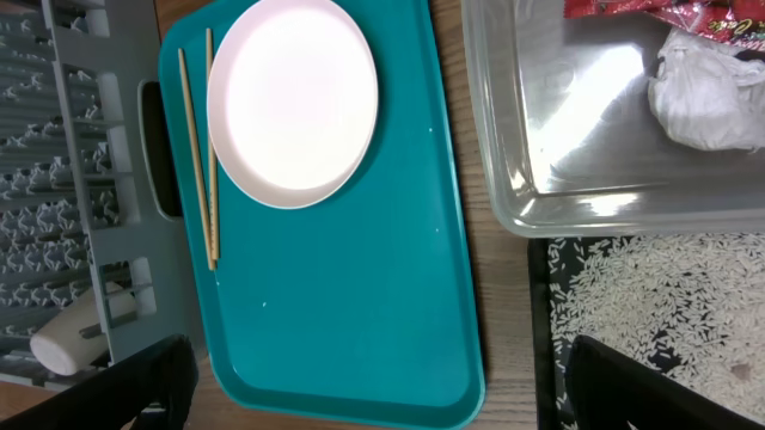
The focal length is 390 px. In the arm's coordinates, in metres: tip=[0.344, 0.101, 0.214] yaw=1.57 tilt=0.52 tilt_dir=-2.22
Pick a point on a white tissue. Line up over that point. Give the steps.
White tissue: at (708, 85)
Spot straight below the gripper: (499, 227)
Error right in the image ≈ 0.108 m
Error up in the image ≈ 0.091 m
Image right, in the arm's axes = (cos(yaw), sin(yaw)) = (cos(1.57), sin(1.57)) = (0.001, 1.000)
Image up, in the arm's axes = (-sin(yaw), cos(yaw)) = (-1.000, 0.001)
Move = error right · image right + error up · image up = 0.108 · (0.001, 1.000) + 0.091 · (-1.000, 0.001) = (-0.091, 0.108) m
New position = tip + move = (0.344, 0.101) + (-0.091, 0.108) = (0.253, 0.209) m
Distance to move = √((-0.091)² + 0.108²) = 0.141 m
Lined up already (within 0.02 m)? 0.141 ≥ 0.02, so no
